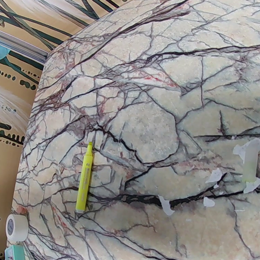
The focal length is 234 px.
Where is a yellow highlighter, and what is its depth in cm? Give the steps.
Location: (85, 177)
Opposite edges: (80, 212), (91, 141)
Size in the image = √((91 - 80)² + (212 - 141)²) = 72 px
Physical size ≈ 12.3 cm
Depth = focal length × physical size / size in the image = 234 × 12.3 / 72 = 40.0 cm
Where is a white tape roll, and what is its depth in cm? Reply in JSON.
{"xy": [16, 226], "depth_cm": 51.0}
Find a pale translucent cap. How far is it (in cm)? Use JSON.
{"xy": [249, 163], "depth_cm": 20.2}
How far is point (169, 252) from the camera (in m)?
0.252
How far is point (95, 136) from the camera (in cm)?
41.1
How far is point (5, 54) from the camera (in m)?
0.694
